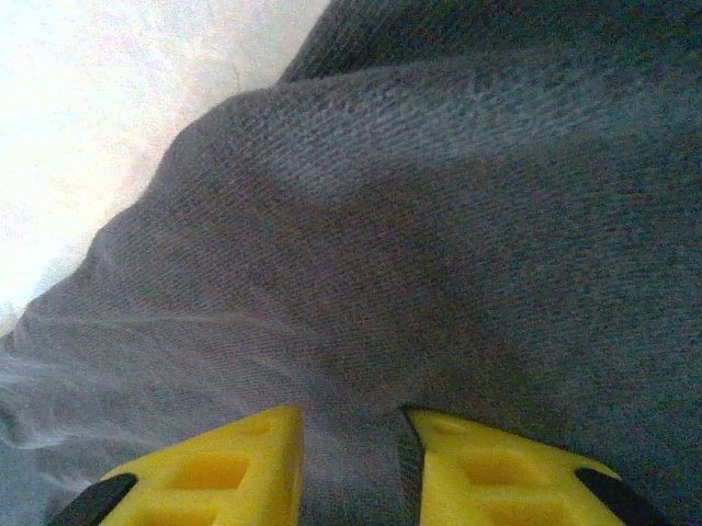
Relative to the gripper, how far over to the left or right is the cloth @ 450,219 (centimeters)? Digits only. Positive means right.

1.5

How far do you have to raise or lower the gripper, in its own frame, to point straight at the cloth @ 450,219 (centimeters)? Digits only. Use signs: + is down.

-4.9

